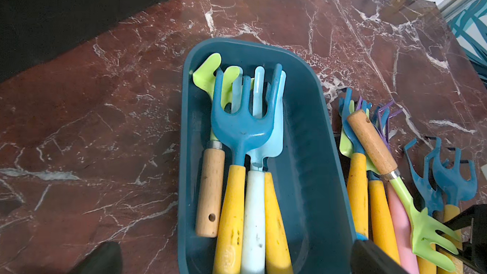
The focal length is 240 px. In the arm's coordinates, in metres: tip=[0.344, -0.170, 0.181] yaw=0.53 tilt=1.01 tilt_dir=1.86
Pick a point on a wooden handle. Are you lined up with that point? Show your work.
Wooden handle: at (212, 161)
Spot straight below the gripper: (187, 252)
Gap right in the image ≈ 0.026 m
Gap up in the image ≈ 0.078 m
Image right, in the arm's axes = (cos(yaw), sin(yaw)) = (cos(0.53), sin(0.53)) = (0.863, 0.506)
Image up, in the arm's axes = (-sin(yaw), cos(yaw)) = (-0.506, 0.863)
Move = gap right × image right + gap up × image up = 0.026 × (0.863, 0.506) + 0.078 × (-0.506, 0.863) = (-0.017, 0.080) m
Goal = tip + move = (0.344, -0.170) + (-0.017, 0.080) = (0.327, -0.090) m
Distance to move = √((-0.017)² + 0.080²) = 0.082 m
Lined up (within 0.02 m)? 0.082 ≥ 0.02, so no
